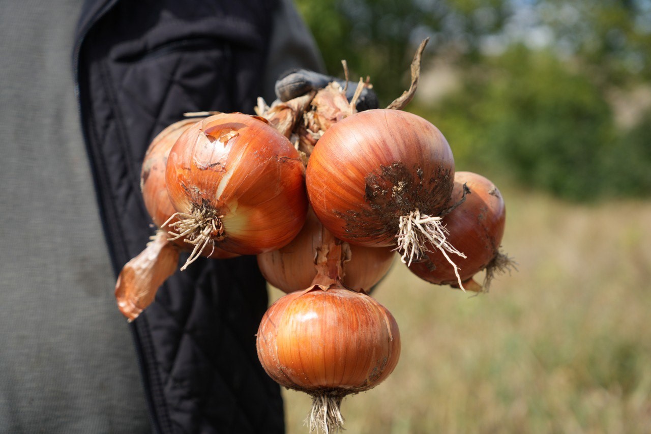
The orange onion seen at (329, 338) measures 3.1 in across.
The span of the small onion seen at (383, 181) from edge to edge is 3.1 in.
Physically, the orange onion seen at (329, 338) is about 4.3 in in length.
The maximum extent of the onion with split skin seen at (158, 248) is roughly 4.9 in.
